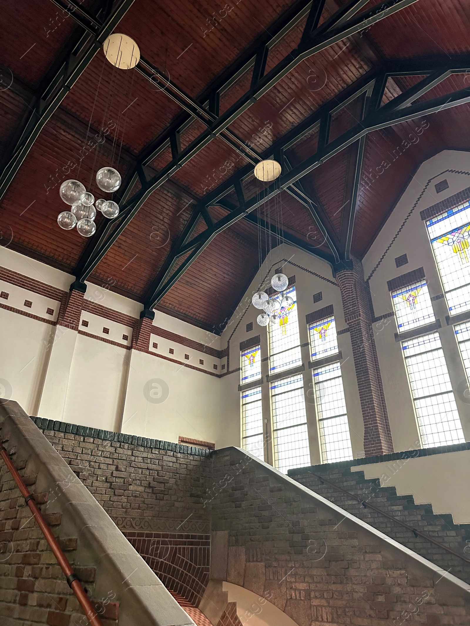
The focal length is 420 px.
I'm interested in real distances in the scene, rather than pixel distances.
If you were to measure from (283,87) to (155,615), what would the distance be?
8923mm

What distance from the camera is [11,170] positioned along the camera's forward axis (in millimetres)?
8727

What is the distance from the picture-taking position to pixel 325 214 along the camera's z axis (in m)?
10.9

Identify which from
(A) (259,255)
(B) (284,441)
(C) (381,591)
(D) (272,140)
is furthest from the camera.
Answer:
(A) (259,255)

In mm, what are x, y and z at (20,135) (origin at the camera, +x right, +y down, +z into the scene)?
(-4566, -3783, 8859)

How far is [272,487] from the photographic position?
6383 mm

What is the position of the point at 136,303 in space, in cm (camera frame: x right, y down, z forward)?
(-300, -30, 1273)

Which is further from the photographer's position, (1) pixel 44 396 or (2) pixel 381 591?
(1) pixel 44 396

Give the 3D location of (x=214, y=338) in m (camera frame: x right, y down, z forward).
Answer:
(-0.70, 0.88, 14.55)

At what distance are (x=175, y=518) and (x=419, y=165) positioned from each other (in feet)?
33.2

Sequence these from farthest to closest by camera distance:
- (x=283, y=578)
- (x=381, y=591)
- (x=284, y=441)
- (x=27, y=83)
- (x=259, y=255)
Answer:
(x=259, y=255), (x=284, y=441), (x=27, y=83), (x=283, y=578), (x=381, y=591)

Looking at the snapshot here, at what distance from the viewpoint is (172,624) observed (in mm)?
2707

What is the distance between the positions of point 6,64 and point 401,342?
10.1m

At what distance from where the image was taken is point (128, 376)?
11.7 m

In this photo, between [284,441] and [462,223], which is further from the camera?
[284,441]

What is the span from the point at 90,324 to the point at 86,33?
6996mm

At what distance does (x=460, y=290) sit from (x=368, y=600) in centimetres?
677

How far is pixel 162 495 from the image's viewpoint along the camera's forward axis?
6.84 m

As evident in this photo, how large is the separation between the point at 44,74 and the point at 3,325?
555cm

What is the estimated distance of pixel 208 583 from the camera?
678 centimetres

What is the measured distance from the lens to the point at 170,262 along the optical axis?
1205 centimetres

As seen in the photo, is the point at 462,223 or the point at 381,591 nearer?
the point at 381,591

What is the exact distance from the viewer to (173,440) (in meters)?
12.0
